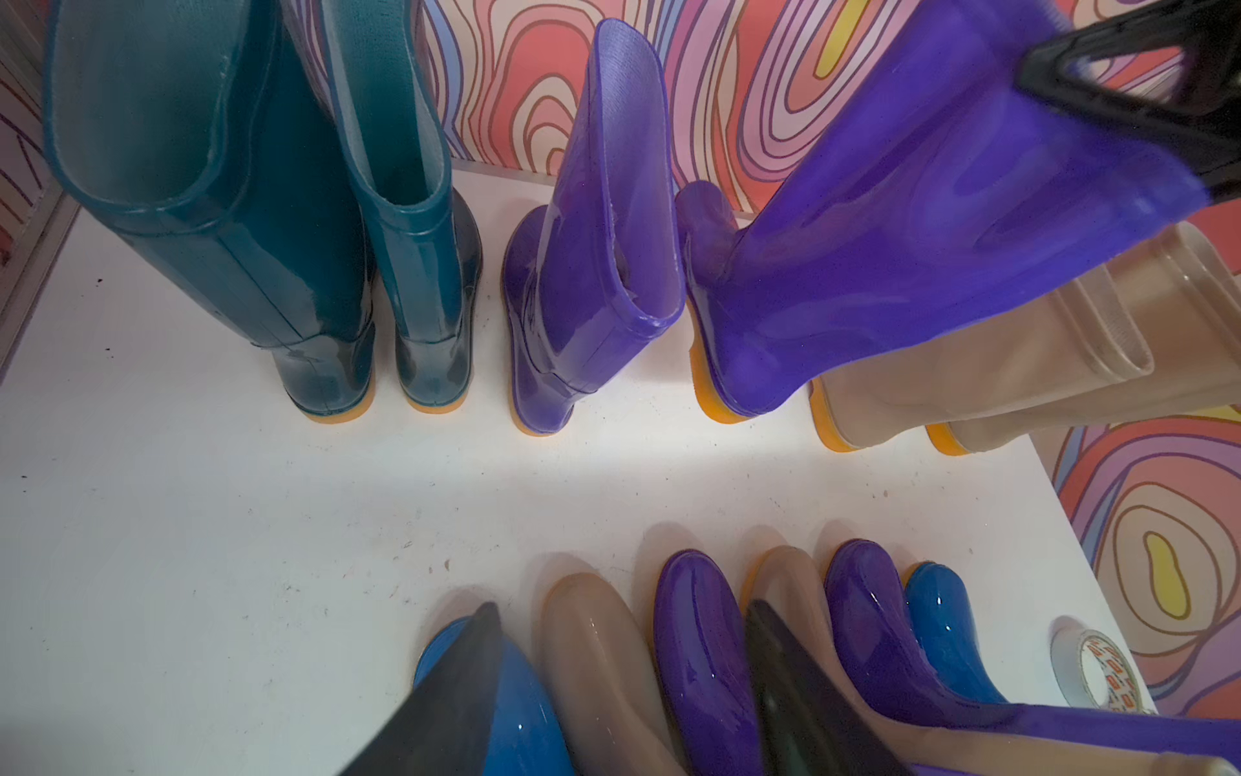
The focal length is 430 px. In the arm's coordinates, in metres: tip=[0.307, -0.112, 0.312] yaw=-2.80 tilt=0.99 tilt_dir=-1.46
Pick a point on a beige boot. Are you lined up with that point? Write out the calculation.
Beige boot: at (1066, 346)
Going straight down, the gripper lands at: (498, 626)
Gap right in the image ~ 0.338 m
Gap up in the image ~ 0.157 m
Image right, in the arm's axes = (cos(yaw), sin(yaw)) = (cos(-2.80), sin(-2.80)) = (-0.942, -0.335)
Image up, in the arm's axes = (-sin(yaw), cos(yaw)) = (0.335, -0.942)
Move = gap right * image right + gap up * image up = 0.338 * (-0.942, -0.335) + 0.157 * (0.335, -0.942) = (-0.266, -0.261) m
New position = tip + move = (0.307, -0.112) + (-0.266, -0.261) = (0.041, -0.373) m
Length of the move = sqrt((-0.266)**2 + (-0.261)**2) = 0.373 m
Lined up (within 0.02 m)? 0.373 >= 0.02, so no
